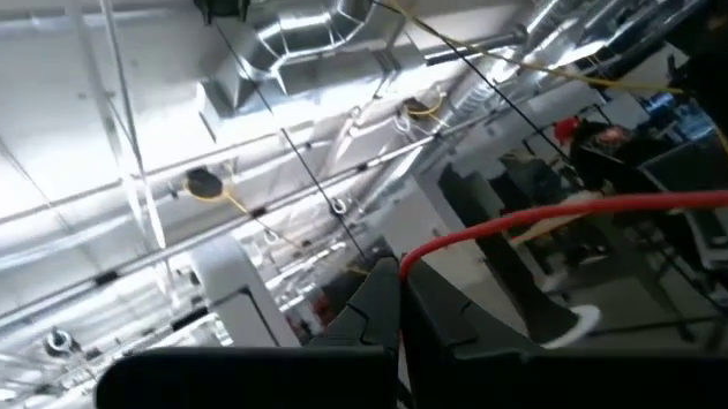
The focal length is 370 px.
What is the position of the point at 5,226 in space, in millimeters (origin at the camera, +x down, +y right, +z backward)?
(157, -2566, -2673)

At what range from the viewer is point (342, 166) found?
427.9cm

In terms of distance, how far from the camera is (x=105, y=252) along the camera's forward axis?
11.142 ft

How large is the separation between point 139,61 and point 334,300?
6.704 ft

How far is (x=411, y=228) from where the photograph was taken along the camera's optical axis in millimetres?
4300

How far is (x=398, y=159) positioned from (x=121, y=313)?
3.502 metres

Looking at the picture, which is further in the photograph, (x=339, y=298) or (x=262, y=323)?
(x=262, y=323)

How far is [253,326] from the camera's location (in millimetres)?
3550

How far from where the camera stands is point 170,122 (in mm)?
2766

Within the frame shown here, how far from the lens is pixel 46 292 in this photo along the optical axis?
3324 millimetres

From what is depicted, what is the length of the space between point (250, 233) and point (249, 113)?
5.512 ft

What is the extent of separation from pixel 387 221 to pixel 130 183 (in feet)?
8.518

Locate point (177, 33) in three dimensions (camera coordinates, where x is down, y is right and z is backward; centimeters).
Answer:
(-107.5, -117.6, -235.4)

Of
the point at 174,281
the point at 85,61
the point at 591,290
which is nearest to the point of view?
the point at 85,61

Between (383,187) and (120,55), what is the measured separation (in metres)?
2.950

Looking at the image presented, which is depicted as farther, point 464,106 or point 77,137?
point 464,106

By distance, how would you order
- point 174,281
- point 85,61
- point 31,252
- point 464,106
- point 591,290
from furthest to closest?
1. point 464,106
2. point 174,281
3. point 591,290
4. point 31,252
5. point 85,61

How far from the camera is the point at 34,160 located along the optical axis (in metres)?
2.450

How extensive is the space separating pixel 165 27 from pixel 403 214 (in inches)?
115.91

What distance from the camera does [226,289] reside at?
3.670 m

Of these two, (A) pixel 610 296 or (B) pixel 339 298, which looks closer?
(B) pixel 339 298

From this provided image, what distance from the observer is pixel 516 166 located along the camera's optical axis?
12.049 feet

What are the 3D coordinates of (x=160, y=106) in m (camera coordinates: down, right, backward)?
(-0.689, -1.427, -2.630)
